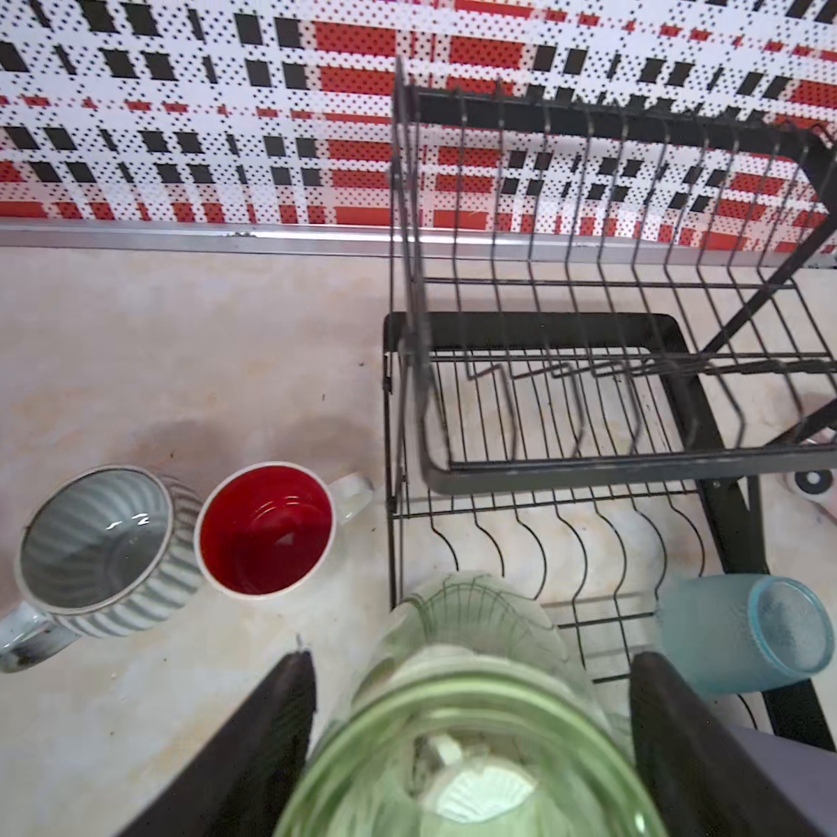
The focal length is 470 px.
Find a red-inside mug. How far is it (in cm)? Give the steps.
Position in the image: (266, 530)
Opposite edges: (223, 481), (326, 558)
Apparent span = √((326 - 223)² + (558 - 481)²) = 129 px
Actual span ≈ 9.6 cm
Distance = focal length · actual span / apparent span = 470 · 9.6 / 129 = 35.0 cm
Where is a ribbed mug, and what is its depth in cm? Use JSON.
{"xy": [95, 549], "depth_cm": 32.5}
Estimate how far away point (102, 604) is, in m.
0.270
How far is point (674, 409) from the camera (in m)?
0.455
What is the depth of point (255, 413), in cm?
41.3
